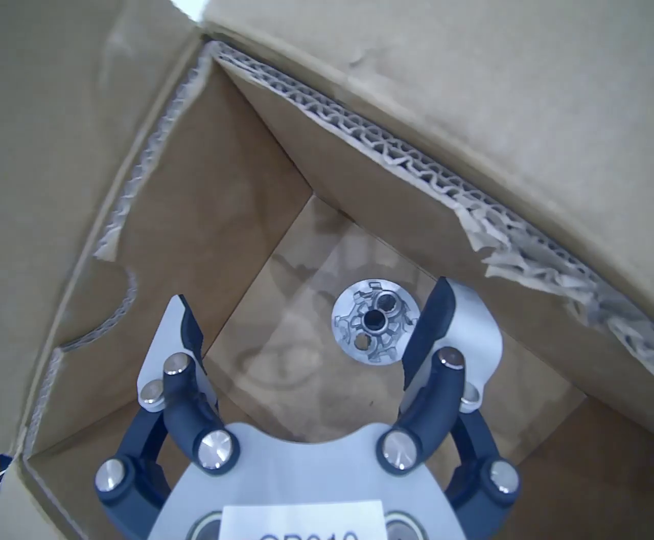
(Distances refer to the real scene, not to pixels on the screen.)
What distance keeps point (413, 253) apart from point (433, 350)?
0.363 ft

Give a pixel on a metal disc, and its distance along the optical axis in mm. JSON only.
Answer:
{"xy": [376, 327], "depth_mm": 177}

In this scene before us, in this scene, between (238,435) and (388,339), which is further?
(388,339)

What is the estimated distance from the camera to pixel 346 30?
0.207ft

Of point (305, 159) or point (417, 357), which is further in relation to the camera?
point (305, 159)

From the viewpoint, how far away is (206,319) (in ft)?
0.69

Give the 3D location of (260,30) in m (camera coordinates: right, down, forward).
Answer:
(-0.018, -0.073, 0.070)

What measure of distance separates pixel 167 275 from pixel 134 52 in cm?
10.3

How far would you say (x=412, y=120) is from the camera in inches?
2.42

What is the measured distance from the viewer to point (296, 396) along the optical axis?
0.767 feet

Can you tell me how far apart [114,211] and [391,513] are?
0.13 meters

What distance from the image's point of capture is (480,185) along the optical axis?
61 mm

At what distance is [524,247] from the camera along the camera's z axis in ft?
0.21

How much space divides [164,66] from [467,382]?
14.1cm

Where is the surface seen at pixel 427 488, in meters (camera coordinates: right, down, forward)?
(0.023, 0.048, 0.052)

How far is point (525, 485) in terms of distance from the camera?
0.18 meters

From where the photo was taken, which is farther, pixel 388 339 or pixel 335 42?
pixel 388 339

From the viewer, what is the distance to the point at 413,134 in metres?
0.06
